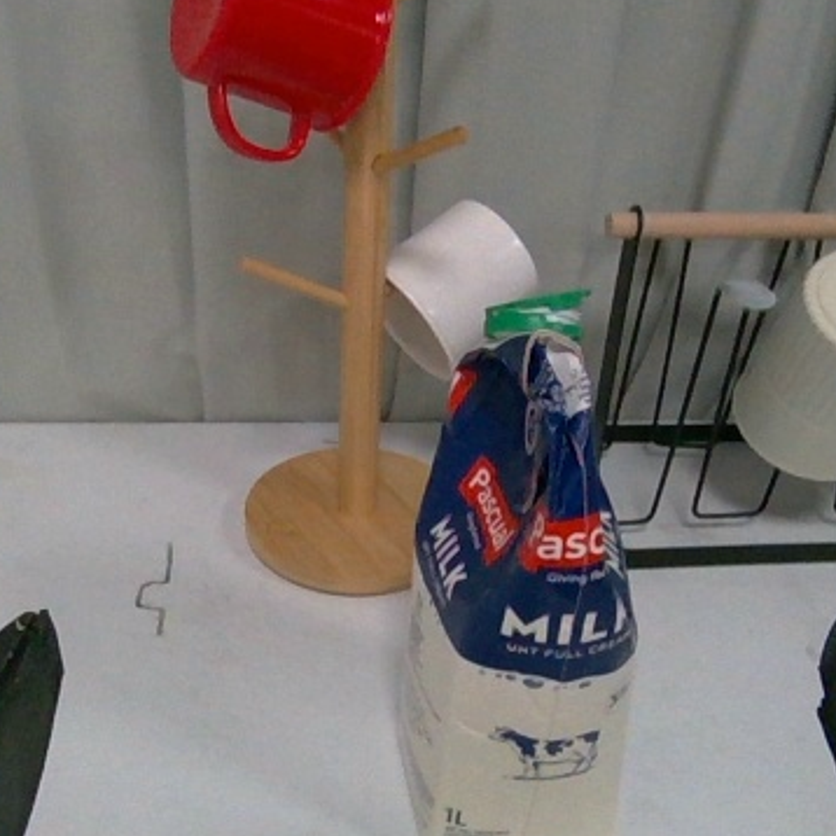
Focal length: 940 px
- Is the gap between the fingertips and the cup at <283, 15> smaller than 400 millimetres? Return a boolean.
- true
